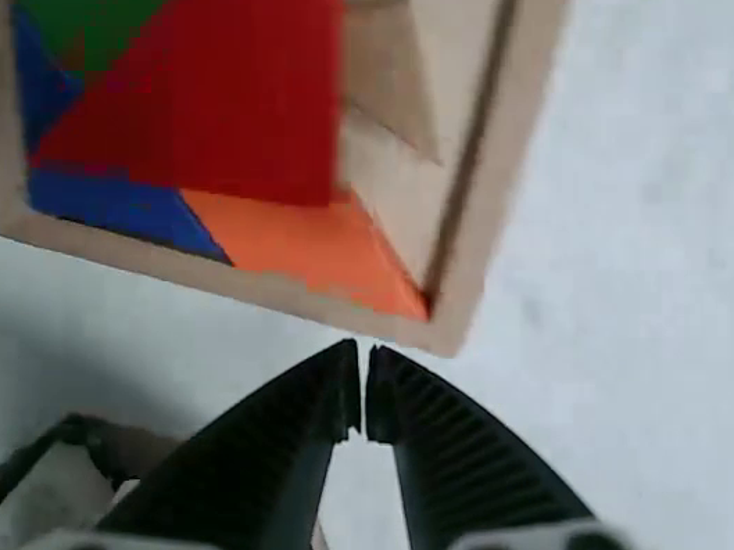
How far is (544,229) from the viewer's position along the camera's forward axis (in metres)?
0.149

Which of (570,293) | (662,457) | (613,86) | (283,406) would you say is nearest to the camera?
(283,406)

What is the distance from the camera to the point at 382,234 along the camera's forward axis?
151mm

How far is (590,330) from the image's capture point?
0.527ft

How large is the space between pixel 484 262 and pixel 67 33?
103 millimetres

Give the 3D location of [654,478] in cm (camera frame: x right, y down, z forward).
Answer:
(8.4, 6.0, 18.2)

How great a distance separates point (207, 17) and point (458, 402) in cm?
9.0

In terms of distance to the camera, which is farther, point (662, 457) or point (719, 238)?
point (662, 457)

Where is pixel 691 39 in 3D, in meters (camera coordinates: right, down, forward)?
(0.067, -0.048, 0.126)

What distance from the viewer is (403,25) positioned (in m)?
0.130

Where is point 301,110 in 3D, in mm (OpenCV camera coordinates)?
(-14, -35, 133)

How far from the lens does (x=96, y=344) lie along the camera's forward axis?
0.597ft

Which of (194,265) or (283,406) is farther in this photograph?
(194,265)

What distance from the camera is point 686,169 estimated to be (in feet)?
0.454

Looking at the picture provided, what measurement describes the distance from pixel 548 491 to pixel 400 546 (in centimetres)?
14.2

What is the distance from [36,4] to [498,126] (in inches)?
3.86

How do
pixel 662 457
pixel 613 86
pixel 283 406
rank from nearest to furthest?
pixel 283 406 < pixel 613 86 < pixel 662 457

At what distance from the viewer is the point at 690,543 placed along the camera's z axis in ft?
0.633

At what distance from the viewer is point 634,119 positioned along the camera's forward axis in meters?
0.135

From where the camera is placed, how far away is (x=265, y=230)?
0.150 metres

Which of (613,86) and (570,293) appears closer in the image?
(613,86)

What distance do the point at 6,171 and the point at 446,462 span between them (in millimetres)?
124

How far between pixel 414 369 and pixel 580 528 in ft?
0.152
